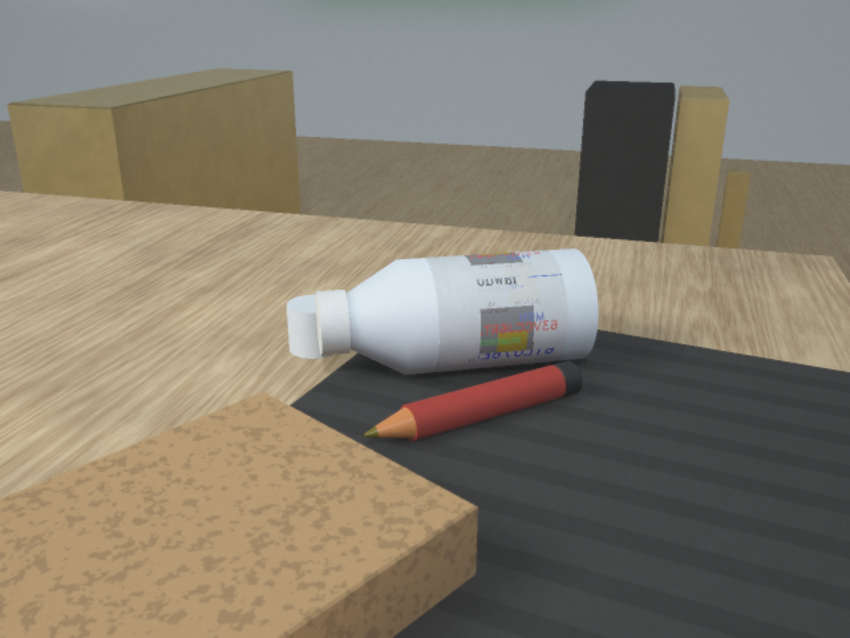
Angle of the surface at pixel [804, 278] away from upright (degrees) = 90
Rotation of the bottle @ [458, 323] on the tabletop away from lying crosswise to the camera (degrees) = 12
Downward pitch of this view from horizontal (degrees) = 22
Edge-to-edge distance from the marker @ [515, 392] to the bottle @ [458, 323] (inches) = 0.4
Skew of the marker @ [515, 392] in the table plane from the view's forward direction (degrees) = 60
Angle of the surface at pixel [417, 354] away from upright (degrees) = 17
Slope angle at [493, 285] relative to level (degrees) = 43
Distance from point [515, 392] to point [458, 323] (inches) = 1.6
